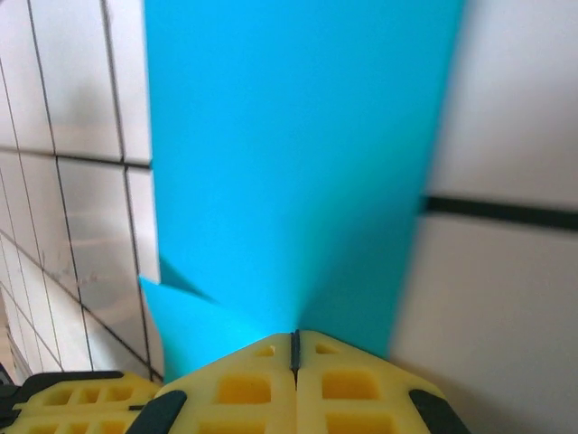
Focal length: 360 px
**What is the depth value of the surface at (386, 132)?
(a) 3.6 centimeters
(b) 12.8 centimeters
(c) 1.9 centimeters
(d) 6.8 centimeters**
d

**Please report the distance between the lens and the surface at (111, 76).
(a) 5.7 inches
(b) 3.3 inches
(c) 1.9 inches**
a

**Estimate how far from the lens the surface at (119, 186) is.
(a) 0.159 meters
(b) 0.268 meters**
a

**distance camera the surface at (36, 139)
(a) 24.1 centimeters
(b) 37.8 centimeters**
a

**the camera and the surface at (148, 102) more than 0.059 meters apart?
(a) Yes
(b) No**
a

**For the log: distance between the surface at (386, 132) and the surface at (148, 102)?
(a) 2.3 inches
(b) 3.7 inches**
b

